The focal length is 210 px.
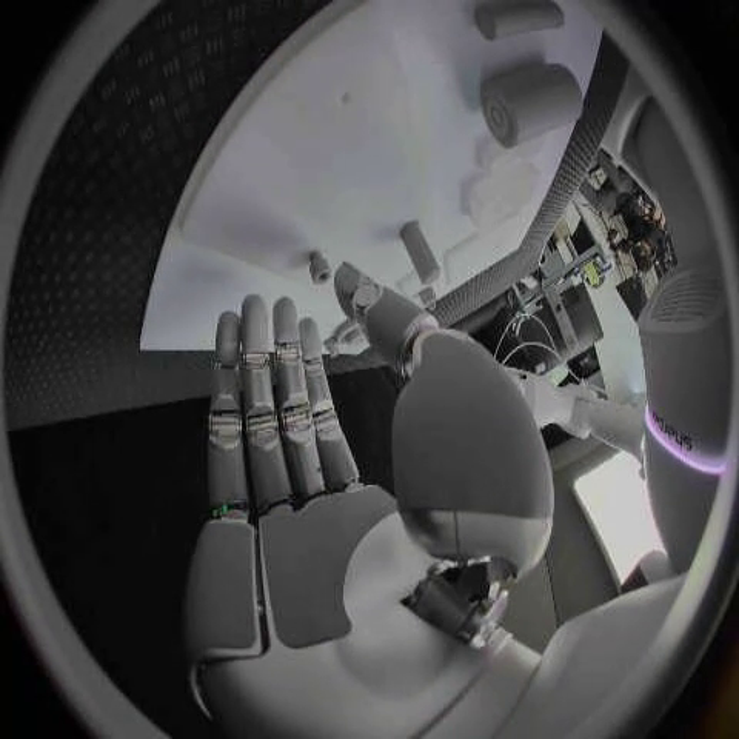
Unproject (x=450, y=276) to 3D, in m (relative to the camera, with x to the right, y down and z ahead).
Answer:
(0.132, -0.114, 0.289)

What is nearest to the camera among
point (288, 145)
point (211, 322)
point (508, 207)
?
point (288, 145)

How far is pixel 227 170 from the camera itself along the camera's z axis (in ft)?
0.198

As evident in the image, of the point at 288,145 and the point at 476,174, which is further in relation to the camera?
the point at 476,174

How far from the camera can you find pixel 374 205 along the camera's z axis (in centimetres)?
11.7

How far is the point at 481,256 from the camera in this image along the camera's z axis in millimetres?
269

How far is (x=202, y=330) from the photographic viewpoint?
0.140 meters

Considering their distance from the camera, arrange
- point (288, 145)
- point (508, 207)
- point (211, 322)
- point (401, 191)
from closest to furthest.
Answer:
point (288, 145) < point (401, 191) < point (211, 322) < point (508, 207)

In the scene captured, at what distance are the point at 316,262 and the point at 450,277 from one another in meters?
0.244

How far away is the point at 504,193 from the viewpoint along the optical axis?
5.77 inches

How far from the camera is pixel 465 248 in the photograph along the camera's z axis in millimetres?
224

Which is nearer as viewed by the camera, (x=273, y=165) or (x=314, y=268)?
(x=273, y=165)

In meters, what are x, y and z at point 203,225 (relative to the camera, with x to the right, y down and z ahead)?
(-0.079, -0.057, 0.074)

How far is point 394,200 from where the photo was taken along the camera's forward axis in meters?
0.120

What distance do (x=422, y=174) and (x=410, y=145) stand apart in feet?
0.081

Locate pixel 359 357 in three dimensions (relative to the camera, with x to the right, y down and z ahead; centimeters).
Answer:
(-1.2, -2.2, 51.0)

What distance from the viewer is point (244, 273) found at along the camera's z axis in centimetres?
11.5

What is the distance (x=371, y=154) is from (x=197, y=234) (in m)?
0.095

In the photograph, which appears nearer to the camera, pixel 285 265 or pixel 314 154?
pixel 314 154

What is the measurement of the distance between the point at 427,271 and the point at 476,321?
147.7cm

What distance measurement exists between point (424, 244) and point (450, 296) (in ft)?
0.997

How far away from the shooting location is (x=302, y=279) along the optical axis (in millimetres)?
148

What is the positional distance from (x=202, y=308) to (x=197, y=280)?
0.028m
